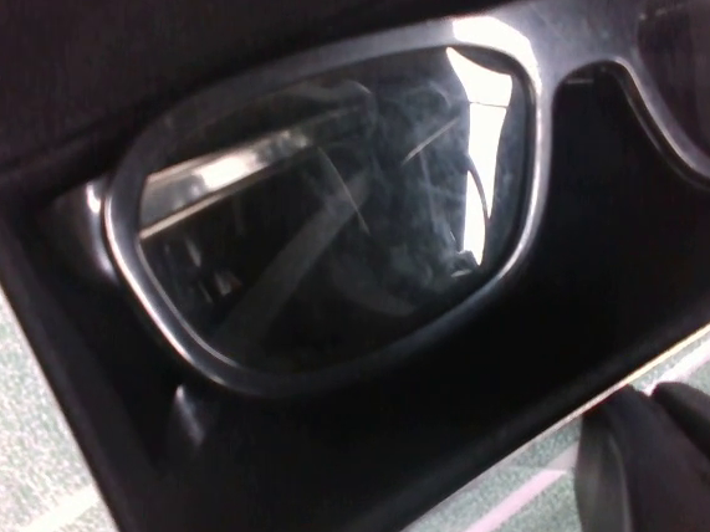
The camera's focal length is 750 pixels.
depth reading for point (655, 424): 9.7 centimetres
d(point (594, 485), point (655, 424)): 1.4 centimetres
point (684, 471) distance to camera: 8.5 centimetres
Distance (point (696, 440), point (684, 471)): 0.9 centimetres
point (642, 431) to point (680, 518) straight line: 1.9 centimetres
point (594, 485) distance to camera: 10.5 centimetres
